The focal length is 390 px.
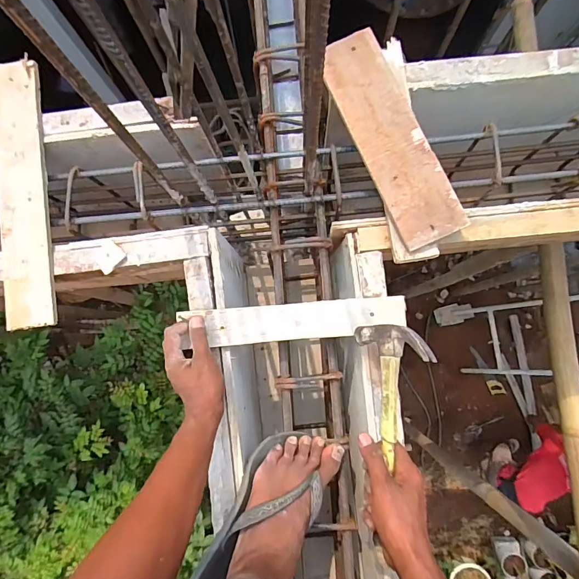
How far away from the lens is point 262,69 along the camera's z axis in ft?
2.249

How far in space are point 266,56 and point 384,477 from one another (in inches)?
26.71

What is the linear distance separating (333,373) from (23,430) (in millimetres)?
1630

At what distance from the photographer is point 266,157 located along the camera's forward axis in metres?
0.657

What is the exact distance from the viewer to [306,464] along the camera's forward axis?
1.855ft

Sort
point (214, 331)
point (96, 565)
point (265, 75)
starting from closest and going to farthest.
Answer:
point (96, 565) < point (214, 331) < point (265, 75)

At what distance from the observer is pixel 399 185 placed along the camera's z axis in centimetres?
57.8

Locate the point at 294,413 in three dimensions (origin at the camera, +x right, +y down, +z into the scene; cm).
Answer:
(1.1, 26.7, 84.0)

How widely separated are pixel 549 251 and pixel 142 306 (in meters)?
1.833

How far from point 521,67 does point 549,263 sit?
65.2cm

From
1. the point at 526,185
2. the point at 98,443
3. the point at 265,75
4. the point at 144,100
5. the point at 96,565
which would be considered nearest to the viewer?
the point at 96,565

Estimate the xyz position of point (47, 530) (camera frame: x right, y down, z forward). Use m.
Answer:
(-1.044, 1.040, 1.663)

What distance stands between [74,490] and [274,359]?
1.550 meters

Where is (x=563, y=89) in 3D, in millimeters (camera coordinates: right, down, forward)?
(445, -323, 648)

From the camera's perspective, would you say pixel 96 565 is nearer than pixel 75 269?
Yes

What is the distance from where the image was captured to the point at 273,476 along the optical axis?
56.6 centimetres

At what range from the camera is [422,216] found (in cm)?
56.7

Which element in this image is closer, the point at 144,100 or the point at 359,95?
the point at 144,100

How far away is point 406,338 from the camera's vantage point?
49.2cm

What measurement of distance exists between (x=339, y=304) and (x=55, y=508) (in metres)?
1.807

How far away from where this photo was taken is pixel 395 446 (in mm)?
492

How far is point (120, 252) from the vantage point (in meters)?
0.615

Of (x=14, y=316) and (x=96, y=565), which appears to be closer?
(x=96, y=565)
